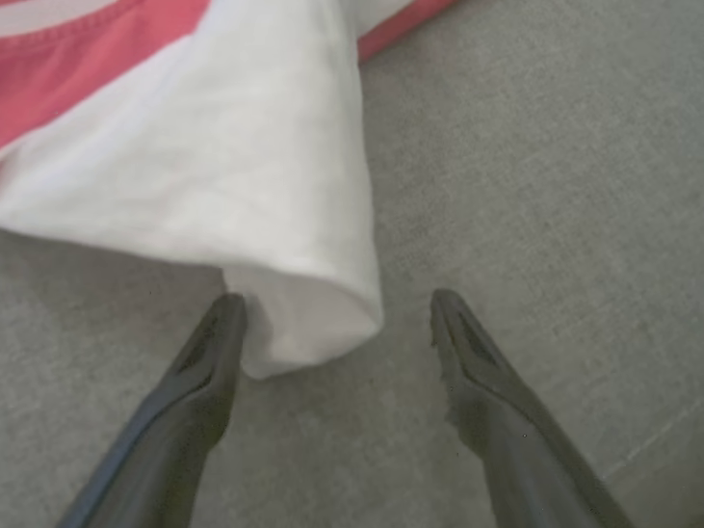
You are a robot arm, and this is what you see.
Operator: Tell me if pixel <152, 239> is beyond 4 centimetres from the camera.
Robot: Yes.
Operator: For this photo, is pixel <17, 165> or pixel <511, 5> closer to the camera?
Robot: Pixel <17, 165>.
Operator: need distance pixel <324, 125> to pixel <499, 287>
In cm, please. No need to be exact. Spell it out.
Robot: Seven centimetres.
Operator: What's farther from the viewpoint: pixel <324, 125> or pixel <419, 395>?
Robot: Pixel <419, 395>.
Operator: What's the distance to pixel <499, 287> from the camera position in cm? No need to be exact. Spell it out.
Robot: Thirteen centimetres.
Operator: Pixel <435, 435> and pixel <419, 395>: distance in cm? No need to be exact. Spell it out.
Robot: One centimetre.
